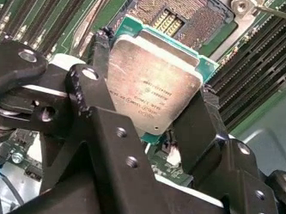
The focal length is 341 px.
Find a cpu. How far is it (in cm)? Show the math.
Location: (153, 83)
Edges: (109, 60), (187, 105)
Span in the image = √((187 - 109)² + (105 - 60)²) = 90 px
Physical span ≈ 3.8 cm
Depth = focal length · physical span / span in the image = 341 · 3.8 / 90 = 14.4 cm
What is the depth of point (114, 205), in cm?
7.0
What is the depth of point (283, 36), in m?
0.189
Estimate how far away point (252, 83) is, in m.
0.206
